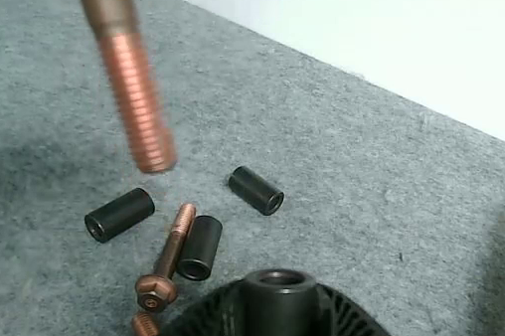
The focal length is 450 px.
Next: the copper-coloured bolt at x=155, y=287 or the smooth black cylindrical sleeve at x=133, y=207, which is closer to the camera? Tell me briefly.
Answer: It looks like the copper-coloured bolt is nearer.
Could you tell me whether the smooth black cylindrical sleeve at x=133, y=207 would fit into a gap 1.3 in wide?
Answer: Yep.
